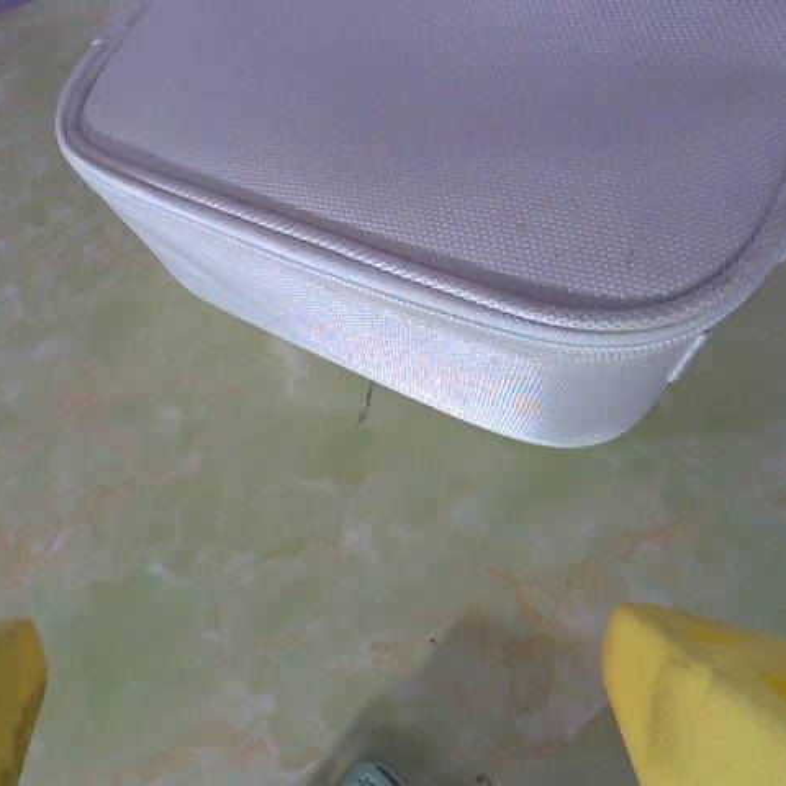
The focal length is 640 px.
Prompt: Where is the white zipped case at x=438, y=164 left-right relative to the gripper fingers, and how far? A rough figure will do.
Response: Roughly 3cm to the right for the white zipped case at x=438, y=164.

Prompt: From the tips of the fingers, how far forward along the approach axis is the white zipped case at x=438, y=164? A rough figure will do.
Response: Still 10cm.

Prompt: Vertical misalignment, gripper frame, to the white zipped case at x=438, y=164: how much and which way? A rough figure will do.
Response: Estimate: 6cm up.

